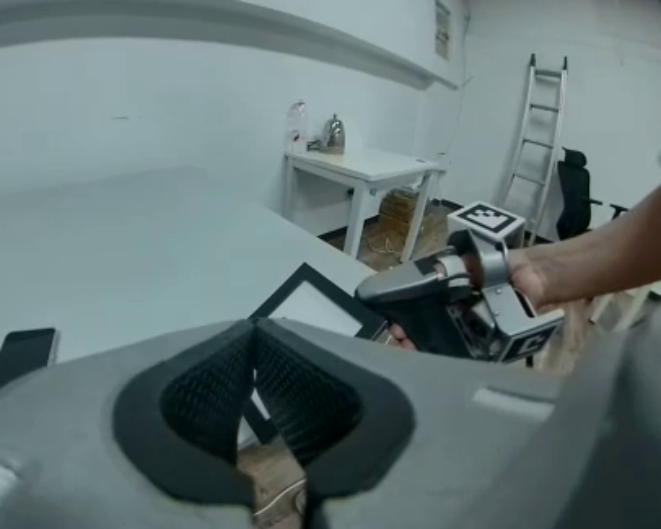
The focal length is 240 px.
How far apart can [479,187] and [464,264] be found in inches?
127.86

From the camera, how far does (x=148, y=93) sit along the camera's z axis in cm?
65.5

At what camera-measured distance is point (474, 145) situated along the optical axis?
266.4 centimetres

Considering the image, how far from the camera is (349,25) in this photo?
3.308 ft

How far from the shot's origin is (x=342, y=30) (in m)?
0.993

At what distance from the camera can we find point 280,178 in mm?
1383

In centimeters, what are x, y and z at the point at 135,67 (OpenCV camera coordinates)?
(-73.4, -76.8, 55.8)

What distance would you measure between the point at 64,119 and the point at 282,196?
4.016 ft

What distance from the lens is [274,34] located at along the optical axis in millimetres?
889

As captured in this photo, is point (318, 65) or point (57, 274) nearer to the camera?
point (57, 274)

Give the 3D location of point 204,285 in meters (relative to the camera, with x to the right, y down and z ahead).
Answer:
(-0.193, 0.040, 0.356)

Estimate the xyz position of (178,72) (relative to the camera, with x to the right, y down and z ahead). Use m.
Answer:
(-0.607, -0.806, 0.691)

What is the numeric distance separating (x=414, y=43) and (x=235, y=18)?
1.468 meters

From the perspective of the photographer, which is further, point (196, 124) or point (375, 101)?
point (375, 101)

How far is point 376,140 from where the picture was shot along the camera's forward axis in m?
1.872

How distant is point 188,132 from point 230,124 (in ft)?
0.732

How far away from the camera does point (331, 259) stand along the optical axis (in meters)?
0.474

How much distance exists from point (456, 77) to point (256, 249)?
10.126 ft

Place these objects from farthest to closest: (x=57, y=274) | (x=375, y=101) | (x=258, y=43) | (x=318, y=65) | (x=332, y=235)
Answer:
1. (x=332, y=235)
2. (x=375, y=101)
3. (x=318, y=65)
4. (x=258, y=43)
5. (x=57, y=274)

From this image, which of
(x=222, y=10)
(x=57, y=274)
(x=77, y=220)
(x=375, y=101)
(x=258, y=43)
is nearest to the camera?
(x=57, y=274)

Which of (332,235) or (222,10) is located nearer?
(222,10)

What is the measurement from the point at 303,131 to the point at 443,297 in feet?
4.408

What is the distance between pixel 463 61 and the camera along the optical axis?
2231mm
